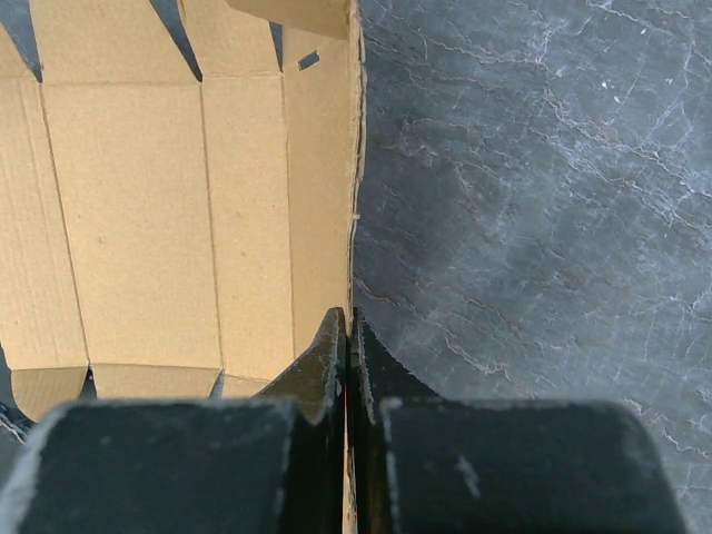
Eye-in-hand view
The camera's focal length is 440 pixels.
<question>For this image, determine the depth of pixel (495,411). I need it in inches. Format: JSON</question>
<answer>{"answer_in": 1.3}</answer>
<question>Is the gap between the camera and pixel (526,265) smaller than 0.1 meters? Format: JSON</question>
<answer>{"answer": false}</answer>
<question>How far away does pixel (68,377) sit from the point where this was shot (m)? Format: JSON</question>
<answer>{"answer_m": 0.268}</answer>
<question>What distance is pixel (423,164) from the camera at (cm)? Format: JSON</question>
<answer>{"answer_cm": 25.2}</answer>
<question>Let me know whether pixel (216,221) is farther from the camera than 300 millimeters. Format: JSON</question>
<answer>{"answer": false}</answer>
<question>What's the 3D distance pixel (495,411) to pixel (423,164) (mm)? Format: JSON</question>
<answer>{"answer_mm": 231}</answer>
